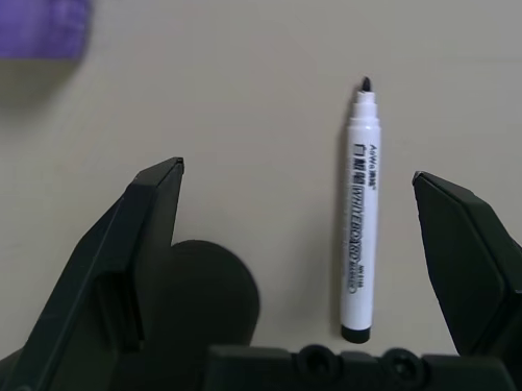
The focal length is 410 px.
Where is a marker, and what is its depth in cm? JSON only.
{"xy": [361, 218], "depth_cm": 18.1}
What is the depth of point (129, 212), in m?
0.09
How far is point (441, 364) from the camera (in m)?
0.06
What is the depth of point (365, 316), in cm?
18.9
